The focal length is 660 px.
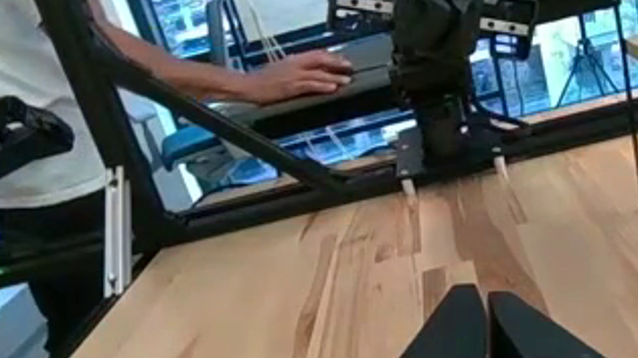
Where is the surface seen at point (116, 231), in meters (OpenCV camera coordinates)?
(-0.214, 0.058, 0.761)

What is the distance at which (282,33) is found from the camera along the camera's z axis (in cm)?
346.6

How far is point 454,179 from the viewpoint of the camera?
0.745 metres

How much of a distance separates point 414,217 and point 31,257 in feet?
1.644

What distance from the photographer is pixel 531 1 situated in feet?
1.856

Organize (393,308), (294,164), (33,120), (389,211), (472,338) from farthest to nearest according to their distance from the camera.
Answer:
(33,120)
(294,164)
(389,211)
(393,308)
(472,338)

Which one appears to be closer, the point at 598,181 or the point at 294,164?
the point at 598,181

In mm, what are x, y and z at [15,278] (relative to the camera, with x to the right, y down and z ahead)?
(-363, 123, 871)

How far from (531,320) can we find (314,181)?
69.5 cm

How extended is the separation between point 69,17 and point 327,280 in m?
0.398

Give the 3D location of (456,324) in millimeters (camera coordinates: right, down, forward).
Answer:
(19, 19, 85)

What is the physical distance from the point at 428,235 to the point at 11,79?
0.652m

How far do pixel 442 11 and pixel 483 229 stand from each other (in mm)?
200

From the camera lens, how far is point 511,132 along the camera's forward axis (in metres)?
0.763

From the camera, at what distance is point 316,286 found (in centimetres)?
58.8

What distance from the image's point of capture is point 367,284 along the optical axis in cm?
56.1

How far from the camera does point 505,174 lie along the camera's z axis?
70.2 cm

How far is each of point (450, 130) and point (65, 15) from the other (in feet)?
1.389

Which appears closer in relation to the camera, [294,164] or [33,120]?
[294,164]

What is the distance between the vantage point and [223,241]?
0.784 meters

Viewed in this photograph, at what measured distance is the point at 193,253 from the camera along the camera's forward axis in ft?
2.527

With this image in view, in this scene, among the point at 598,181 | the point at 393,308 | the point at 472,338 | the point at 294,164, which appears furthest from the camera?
the point at 294,164

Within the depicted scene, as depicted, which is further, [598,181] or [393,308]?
[598,181]
